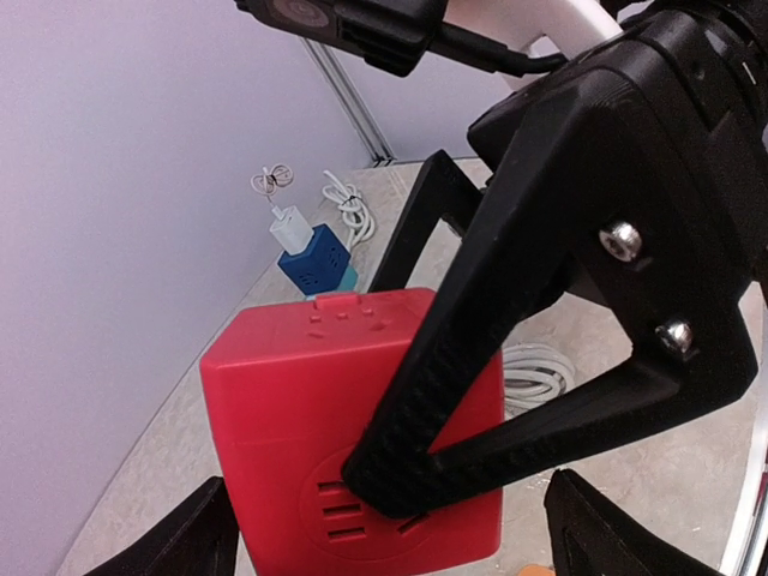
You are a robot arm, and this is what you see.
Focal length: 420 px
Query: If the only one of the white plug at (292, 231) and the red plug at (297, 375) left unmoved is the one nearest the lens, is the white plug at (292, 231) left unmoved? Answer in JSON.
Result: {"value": "no"}
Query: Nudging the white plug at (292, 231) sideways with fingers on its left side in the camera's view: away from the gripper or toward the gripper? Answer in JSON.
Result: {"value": "toward the gripper"}
